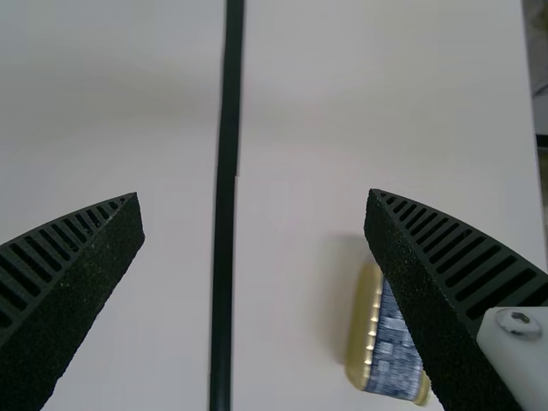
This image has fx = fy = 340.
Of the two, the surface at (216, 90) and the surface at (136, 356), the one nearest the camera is the surface at (136, 356).
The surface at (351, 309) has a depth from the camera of 0.299 m.
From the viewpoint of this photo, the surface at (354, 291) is 0.302 m away.
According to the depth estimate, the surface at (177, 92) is 0.310 m from the camera.
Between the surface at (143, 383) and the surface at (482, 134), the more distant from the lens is the surface at (482, 134).
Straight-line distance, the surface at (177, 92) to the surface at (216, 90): 0.035 m.
